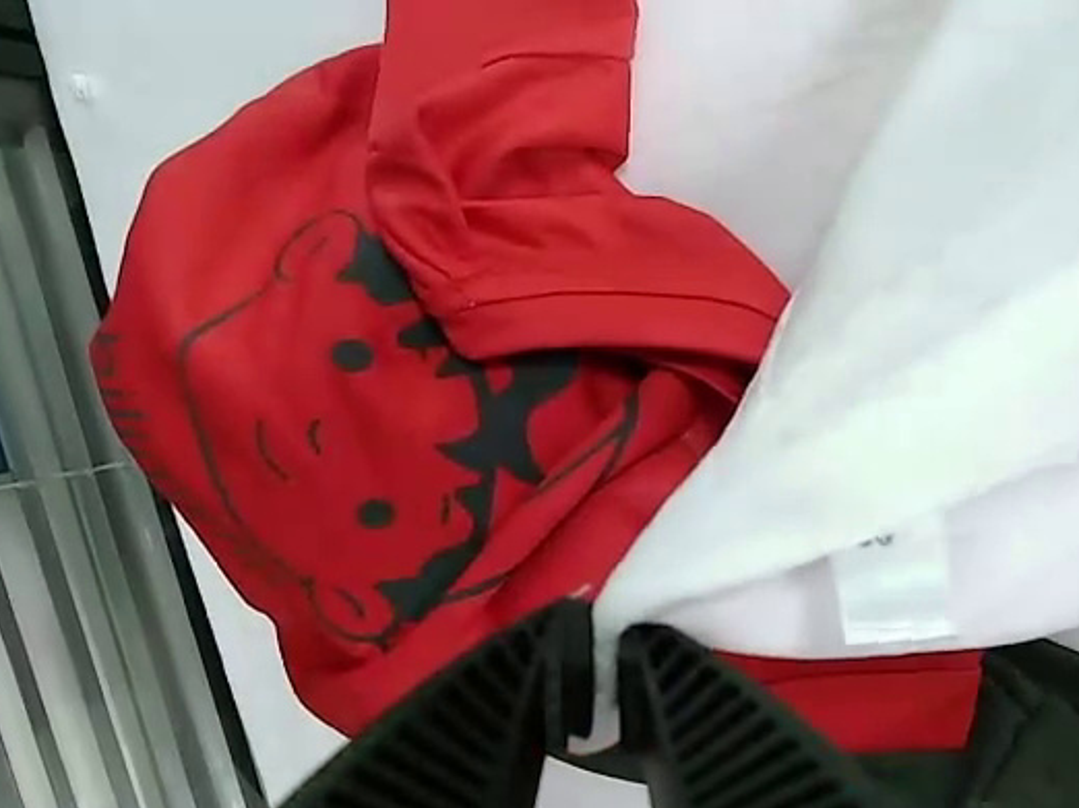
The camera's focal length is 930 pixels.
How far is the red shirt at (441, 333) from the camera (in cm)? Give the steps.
Real span: about 16.3 cm
Endpoints: (181, 512), (638, 198)
Apparent span = sqrt((638 - 181)^2 + (512 - 198)^2) = 554 px
Depth = focal length * real span / apparent span = 930 * 16.3 / 554 = 27.4 cm
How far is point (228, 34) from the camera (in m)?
0.332
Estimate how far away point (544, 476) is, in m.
0.254
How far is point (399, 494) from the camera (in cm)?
25.1
